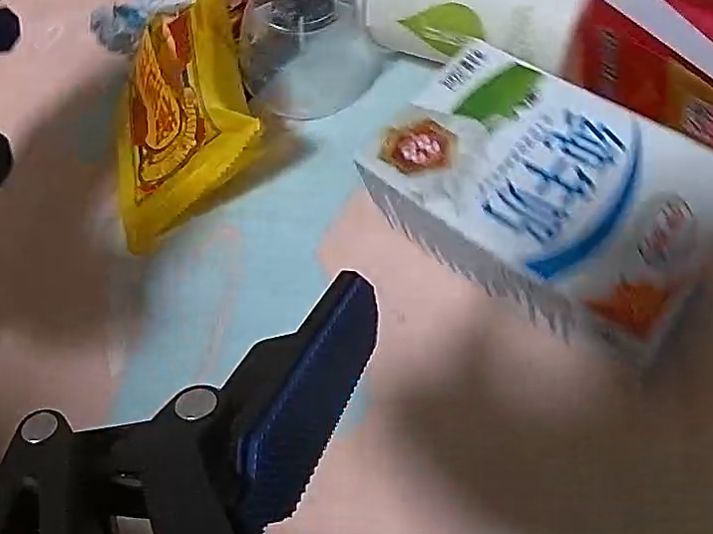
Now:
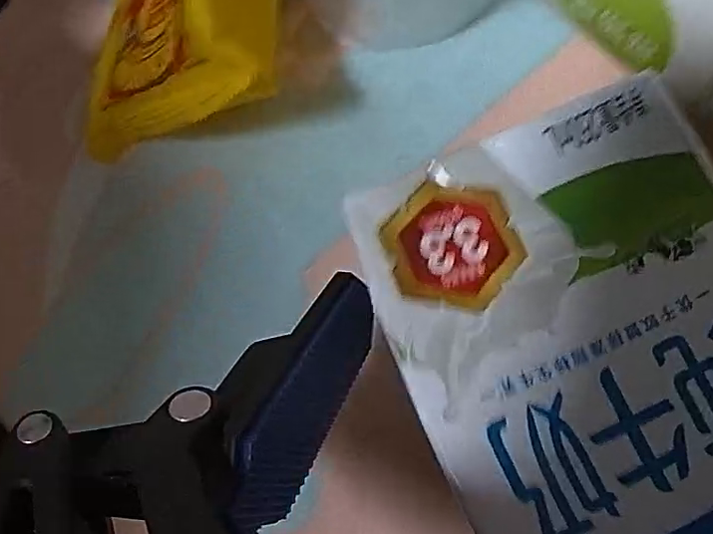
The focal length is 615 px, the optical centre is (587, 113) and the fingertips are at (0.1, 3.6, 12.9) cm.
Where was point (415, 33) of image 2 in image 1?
[336, 103]
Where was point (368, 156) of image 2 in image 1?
[333, 173]
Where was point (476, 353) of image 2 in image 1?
[458, 182]
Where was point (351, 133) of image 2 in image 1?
[316, 166]
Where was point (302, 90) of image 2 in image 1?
[275, 157]
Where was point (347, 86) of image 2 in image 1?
[303, 145]
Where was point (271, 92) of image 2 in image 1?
[259, 153]
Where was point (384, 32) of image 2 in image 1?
[316, 108]
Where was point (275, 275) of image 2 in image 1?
[297, 262]
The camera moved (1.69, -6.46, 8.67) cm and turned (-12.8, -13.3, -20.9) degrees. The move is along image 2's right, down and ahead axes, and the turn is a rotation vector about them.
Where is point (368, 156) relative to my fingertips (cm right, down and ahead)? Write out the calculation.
Same point in image 1: (333, 173)
Lens distortion: large, but it has little effect on this depth
Without the rotation = (333, 173) rotated by (12.8, 13.3, 20.9) degrees = (503, -27)
Parallax in y = -27 - 156 = -183 px
Pixels from centre = -27 - 113 = -140 px
Depth = (focal length · move down - pixels from centre · move ahead) / parallax = (615 · (-6.46) - (-140) · 8.67) / (-183) = (-3972.9 - (-1213.8)) / (-183) = -2759.1 / (-183) = 15.1 cm
Right of the camera ≈ -5.6 cm
Down from the camera ≈ 1.1 cm
Offset = (right, down, depth) - fingertips = (-5.6, 1.1, 15.1) - (0.1, 3.6, 12.9) = (-5.7, -2.5, 2.2) cm
Would the fingertips close on that exact spot? no
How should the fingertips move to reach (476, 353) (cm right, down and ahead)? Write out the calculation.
Same point in image 1: (458, 182)
Lens distortion: large, but it has little effect on this depth
Without the rotation = (458, 182) rotated by (12.8, 13.3, 20.9) degrees = (609, 22)
Parallax in y = 22 - 353 = -331 px
Pixels from centre = 22 - 113 = -91 px
Depth = (focal length · move down - pixels from centre · move ahead) / parallax = (615 · (-6.46) - (-91) · 8.67) / (-331) = (-3972.9 - (-788.97)) / (-331) = -3183.93 / (-331) = 9.6 cm
Right of the camera ≈ -1.9 cm
Down from the camera ≈ 4.0 cm
Offset = (right, down, depth) - fingertips = (-1.9, 4.0, 9.6) - (0.1, 3.6, 12.9) = (-2.0, 0.4, -3.3) cm
Would the fingertips close on that exact spot? maybe
